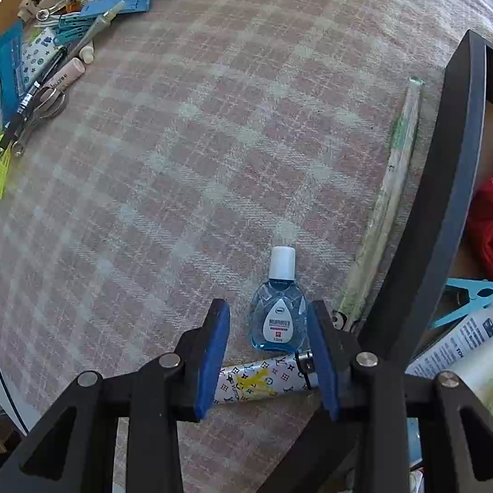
If I put my fingers on the right side of the long thin wrapper, from the camera's view, are they between the long thin wrapper and the small blue eye-drop bottle at pixel (278, 318)? Answer: no
Pushing it toward the image centre, which direction does the long thin wrapper go: right or left? Answer: left
